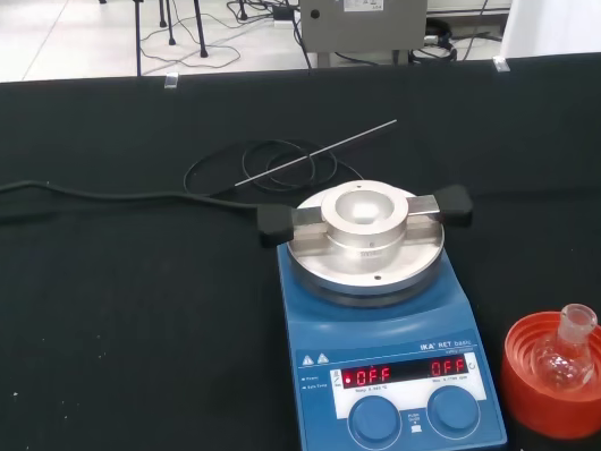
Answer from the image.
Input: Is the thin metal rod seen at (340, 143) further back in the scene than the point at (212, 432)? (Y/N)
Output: Y
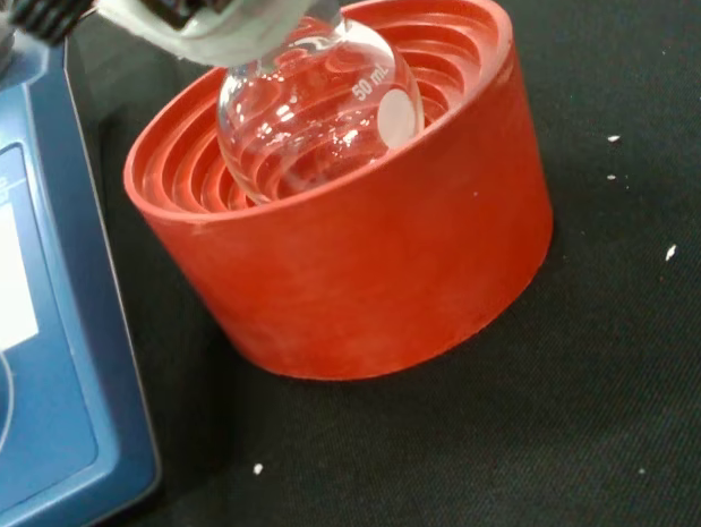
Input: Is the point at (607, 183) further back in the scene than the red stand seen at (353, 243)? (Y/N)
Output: Y
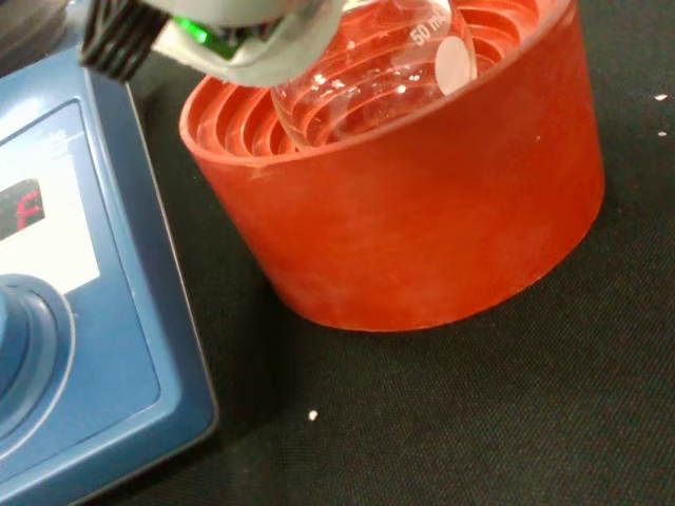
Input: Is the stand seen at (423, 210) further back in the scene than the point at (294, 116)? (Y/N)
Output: N
